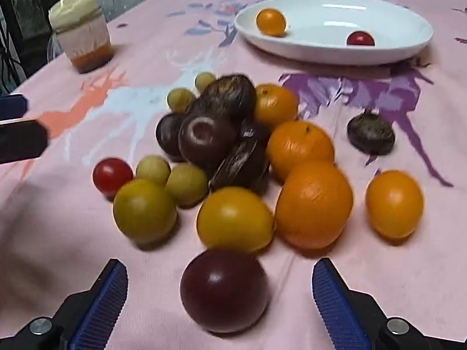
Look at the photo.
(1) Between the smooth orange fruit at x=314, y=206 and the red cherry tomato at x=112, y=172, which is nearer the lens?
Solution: the smooth orange fruit
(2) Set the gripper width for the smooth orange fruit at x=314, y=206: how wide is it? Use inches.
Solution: around 1.4 in
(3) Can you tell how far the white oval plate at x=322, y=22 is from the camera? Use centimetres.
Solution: around 39.4 cm
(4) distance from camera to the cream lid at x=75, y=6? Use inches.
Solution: around 14.3 in
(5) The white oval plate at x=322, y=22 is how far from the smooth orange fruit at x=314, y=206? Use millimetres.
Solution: around 363 mm
